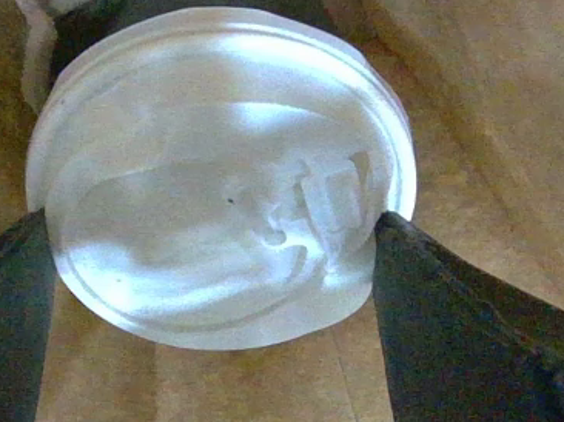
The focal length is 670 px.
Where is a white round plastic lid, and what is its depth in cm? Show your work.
Position in the image: (222, 159)
Endpoints: (26, 178), (415, 178)
Apparent size = 415 - 26 = 389 px
Real size ≈ 8.4 cm
Depth = focal length * real size / apparent size = 670 * 8.4 / 389 = 14.5 cm
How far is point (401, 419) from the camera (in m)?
0.12
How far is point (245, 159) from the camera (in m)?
0.14
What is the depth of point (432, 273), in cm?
10.4
